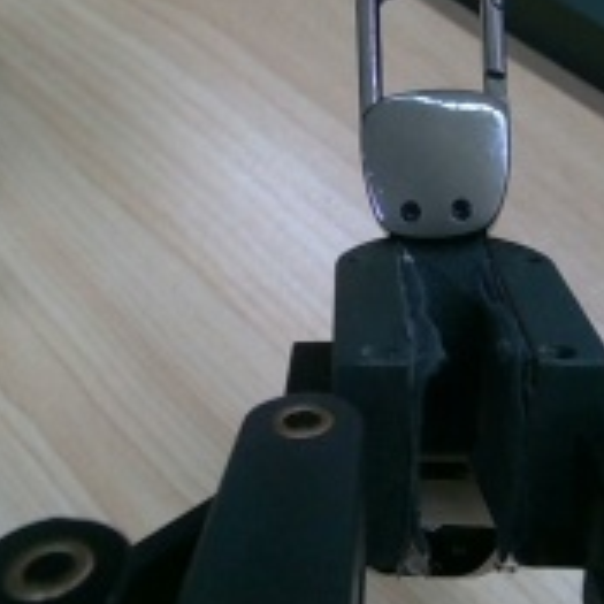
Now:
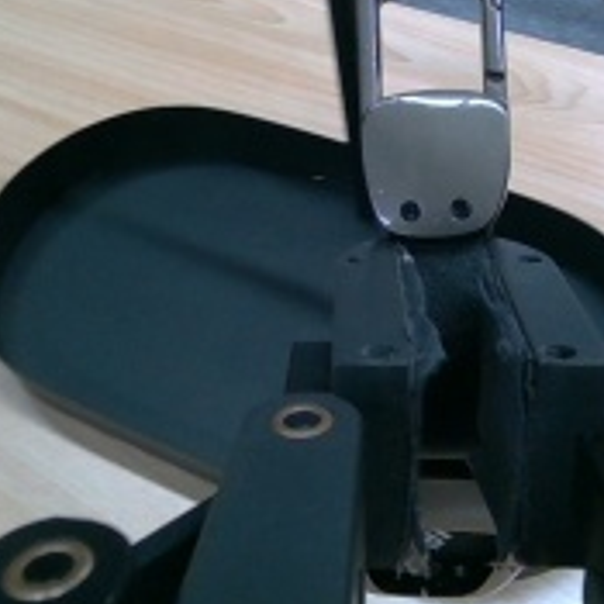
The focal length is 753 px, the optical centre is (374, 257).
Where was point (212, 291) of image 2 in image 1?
out of view
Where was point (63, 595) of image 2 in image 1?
on the gripper
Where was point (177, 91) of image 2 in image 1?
out of view
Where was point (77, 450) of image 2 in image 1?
[452, 26]
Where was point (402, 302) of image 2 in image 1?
on the gripper
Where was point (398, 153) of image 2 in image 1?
moved
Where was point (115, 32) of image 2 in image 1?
out of view
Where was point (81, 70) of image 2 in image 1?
out of view
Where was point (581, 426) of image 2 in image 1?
on the gripper
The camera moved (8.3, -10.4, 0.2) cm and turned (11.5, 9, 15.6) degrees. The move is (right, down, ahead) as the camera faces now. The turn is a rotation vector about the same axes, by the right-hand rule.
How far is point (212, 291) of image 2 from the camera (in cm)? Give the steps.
Match in image 1: out of view, so can't triangulate
Depth ≈ 33.3 cm
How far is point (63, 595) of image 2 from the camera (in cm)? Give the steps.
Match in image 1: it moves with the camera, so can't triangulate
Depth ≈ 5.3 cm
